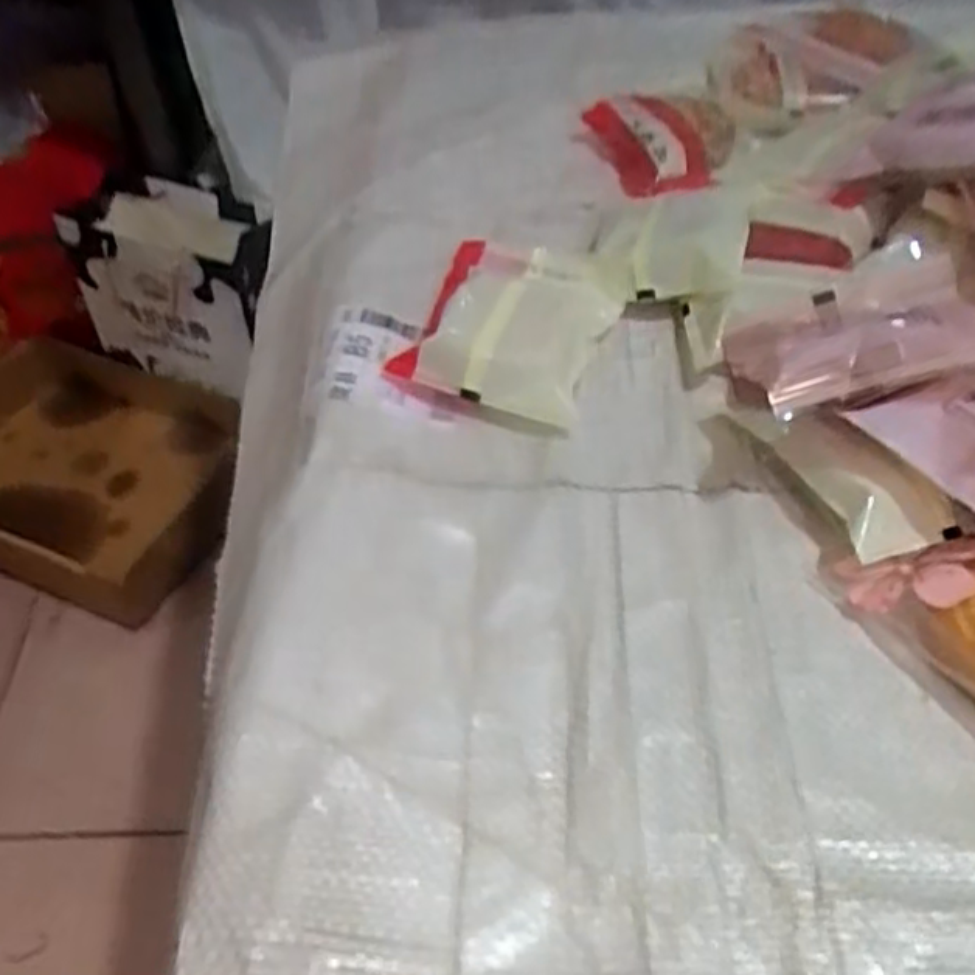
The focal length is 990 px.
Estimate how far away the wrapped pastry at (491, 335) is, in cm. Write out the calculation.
Opposite edges: (386, 362), (574, 420)
Physical size: about 10.3 cm
Size in the image = sqrt((574 - 386)^2 + (420 - 362)^2) = 197 px
Depth = focal length * physical size / size in the image = 990 * 10.3 / 197 = 51.8 cm
